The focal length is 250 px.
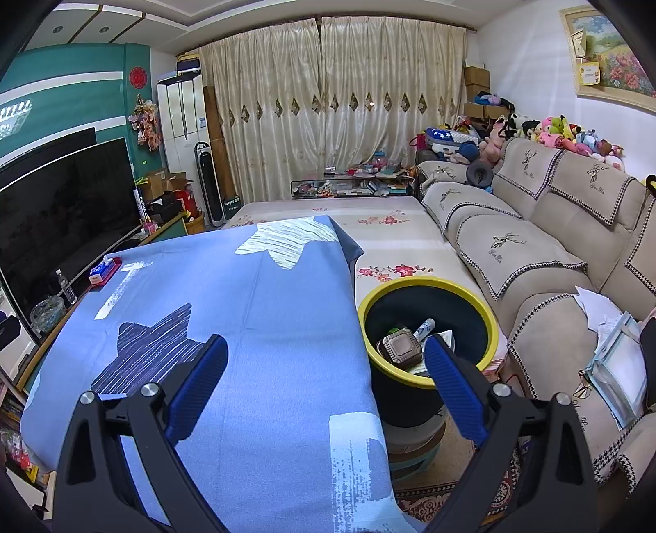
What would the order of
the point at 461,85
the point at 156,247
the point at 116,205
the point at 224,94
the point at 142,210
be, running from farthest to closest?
the point at 224,94
the point at 461,85
the point at 142,210
the point at 116,205
the point at 156,247

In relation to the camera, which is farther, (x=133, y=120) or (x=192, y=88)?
(x=192, y=88)

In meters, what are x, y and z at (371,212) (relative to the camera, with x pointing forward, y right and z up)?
(2.069, 0.389, 0.485)

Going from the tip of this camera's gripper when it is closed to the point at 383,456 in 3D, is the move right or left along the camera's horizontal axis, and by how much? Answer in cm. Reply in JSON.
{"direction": "right", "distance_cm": 5.0}

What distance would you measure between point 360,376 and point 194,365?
205 mm

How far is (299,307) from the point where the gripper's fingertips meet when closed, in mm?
221

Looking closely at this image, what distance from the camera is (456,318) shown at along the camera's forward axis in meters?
0.42

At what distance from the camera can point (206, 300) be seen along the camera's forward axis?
370 millimetres

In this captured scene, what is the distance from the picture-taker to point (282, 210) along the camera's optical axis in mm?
2319

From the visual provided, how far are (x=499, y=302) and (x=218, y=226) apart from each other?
255.8cm

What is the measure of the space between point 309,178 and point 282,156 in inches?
16.22

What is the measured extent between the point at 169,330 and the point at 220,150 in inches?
111.56

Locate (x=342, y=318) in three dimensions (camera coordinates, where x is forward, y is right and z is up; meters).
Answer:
(0.324, 0.022, -0.064)

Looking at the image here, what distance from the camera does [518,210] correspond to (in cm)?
134.4

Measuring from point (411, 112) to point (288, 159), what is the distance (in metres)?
1.53

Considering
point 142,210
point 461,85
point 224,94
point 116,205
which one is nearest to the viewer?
point 116,205

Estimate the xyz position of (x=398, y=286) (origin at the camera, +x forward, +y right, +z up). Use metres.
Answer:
(0.440, 0.132, -0.030)

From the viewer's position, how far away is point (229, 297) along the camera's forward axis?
1.225 feet

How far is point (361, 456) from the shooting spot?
0.571 ft

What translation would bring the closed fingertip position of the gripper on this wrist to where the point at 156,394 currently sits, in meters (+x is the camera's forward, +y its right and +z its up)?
(-0.070, -0.055, -0.003)

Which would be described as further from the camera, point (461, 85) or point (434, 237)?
point (461, 85)

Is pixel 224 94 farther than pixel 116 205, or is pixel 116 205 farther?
pixel 224 94

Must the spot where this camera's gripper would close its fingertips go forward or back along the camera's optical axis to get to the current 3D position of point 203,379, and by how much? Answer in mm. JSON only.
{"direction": "back", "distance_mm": 48}

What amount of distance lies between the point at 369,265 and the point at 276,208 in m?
1.36

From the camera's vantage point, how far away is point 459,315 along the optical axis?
0.41 metres

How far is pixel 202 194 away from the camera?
7.784 feet

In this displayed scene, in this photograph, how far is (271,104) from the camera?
2335mm
